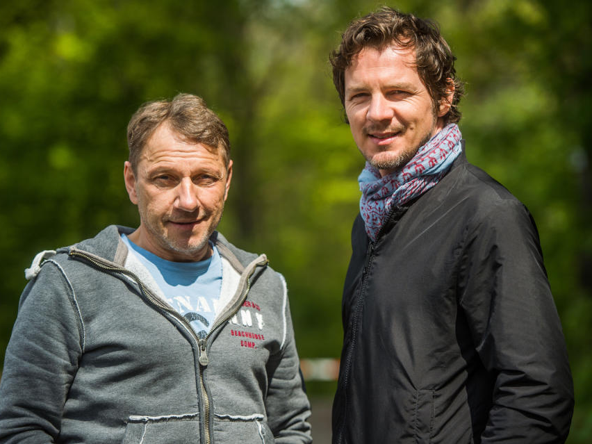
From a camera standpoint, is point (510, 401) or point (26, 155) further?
point (26, 155)

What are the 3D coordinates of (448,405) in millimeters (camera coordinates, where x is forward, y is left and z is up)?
(2480, -486, -584)

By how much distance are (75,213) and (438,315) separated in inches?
564

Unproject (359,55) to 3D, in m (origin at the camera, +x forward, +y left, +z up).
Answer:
(2.84, -0.23, 0.61)

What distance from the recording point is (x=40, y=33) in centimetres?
1574

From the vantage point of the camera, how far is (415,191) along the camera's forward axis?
2722 millimetres

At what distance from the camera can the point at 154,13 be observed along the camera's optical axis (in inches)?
617

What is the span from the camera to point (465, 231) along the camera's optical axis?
2510 millimetres

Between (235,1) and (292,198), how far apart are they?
9.51m

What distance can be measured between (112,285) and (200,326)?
347 mm

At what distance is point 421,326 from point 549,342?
41 cm

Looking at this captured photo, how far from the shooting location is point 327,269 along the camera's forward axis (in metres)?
28.3

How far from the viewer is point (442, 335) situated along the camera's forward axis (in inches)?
99.4

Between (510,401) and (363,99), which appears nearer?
(510,401)

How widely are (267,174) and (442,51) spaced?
74.7 feet

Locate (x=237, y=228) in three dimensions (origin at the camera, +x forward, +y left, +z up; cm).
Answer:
(2494, 186, -22)

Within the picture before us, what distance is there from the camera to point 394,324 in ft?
8.52

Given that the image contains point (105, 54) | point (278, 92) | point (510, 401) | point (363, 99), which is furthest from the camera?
point (278, 92)

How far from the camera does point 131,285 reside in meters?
2.71

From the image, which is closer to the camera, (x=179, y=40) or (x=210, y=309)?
(x=210, y=309)

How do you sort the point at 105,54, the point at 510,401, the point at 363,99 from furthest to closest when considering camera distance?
1. the point at 105,54
2. the point at 363,99
3. the point at 510,401

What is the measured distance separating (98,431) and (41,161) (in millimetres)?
14845

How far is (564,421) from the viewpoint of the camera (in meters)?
2.34
